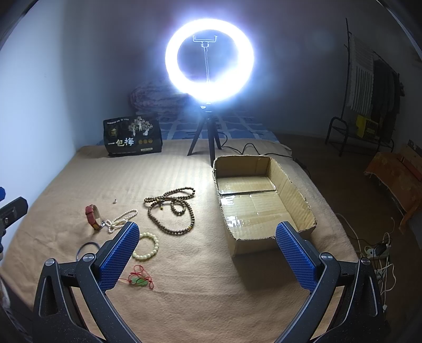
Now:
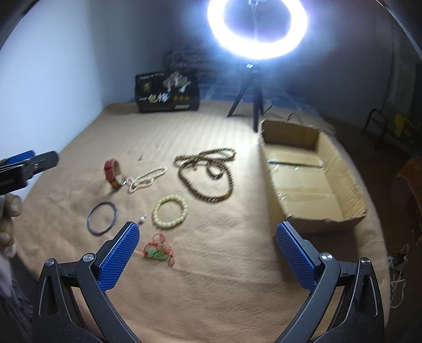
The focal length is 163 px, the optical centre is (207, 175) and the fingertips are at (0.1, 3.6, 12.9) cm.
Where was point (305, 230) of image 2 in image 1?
[257, 248]
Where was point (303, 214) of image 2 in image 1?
[255, 235]
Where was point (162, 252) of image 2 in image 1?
[143, 279]
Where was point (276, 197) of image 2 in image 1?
[227, 226]
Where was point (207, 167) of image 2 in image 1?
[171, 205]
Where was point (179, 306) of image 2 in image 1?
[163, 321]
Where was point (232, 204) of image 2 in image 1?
[195, 235]
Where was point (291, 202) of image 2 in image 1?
[245, 226]
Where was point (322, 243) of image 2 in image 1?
[278, 256]
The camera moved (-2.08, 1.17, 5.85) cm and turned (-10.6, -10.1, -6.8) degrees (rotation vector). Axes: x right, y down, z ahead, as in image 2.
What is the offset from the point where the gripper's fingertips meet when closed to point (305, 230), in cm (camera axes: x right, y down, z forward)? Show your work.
Match in image 1: (257, 248)
Lens distortion: too large to triangulate
Depth: about 18.4 cm
Right of the camera: about 13.4 cm
Down from the camera: about 7.6 cm
From the fingertips = (right, down, depth) - fingertips = (13.4, 7.6, 18.4) - (0.1, 3.6, 12.9) = (13.3, 4.0, 5.5) cm
Between the fingers? no
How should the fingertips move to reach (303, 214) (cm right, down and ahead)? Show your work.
Match in image 1: (255, 235)
Lens distortion: too large to triangulate
Depth: about 23.2 cm
Right of the camera: about 15.9 cm
Down from the camera: about 6.6 cm
From the fingertips = (right, down, depth) - fingertips = (15.9, 6.6, 23.2) - (0.1, 3.6, 12.9) = (15.8, 3.0, 10.3) cm
Between the fingers? no
